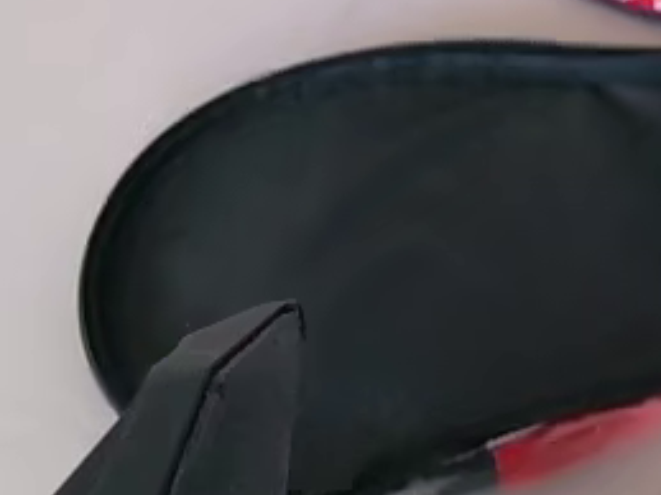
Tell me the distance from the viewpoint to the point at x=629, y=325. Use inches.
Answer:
Around 10.8 in.
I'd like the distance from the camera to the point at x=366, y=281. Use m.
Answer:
It's about 0.305 m away.
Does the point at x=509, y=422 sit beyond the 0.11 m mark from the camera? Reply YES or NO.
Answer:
YES
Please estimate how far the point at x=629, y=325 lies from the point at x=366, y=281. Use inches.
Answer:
roughly 3.1 in
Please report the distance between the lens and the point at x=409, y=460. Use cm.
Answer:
Close to 25.6 cm.
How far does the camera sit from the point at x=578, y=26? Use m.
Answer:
Somewhere near 0.396 m.
